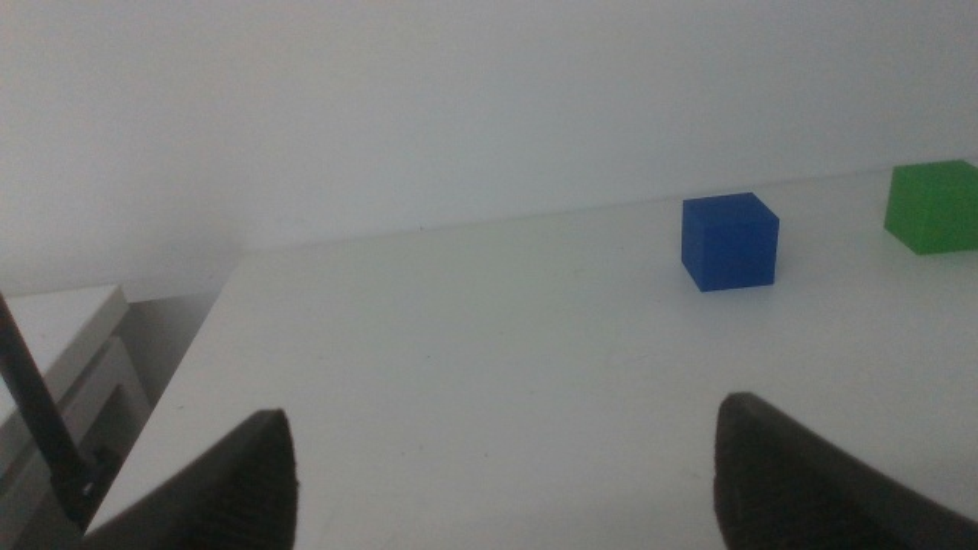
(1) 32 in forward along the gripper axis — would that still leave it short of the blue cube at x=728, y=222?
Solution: No.
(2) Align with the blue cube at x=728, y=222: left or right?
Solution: Going by the photo, right.
